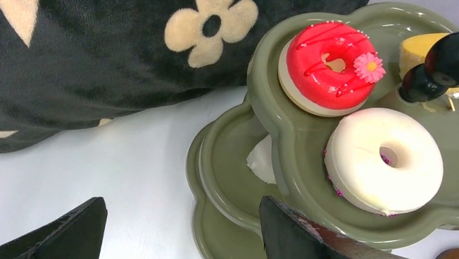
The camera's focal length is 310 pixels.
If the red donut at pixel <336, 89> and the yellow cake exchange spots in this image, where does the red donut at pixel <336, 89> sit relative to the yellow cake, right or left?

right

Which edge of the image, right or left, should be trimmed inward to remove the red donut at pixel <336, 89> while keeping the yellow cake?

left

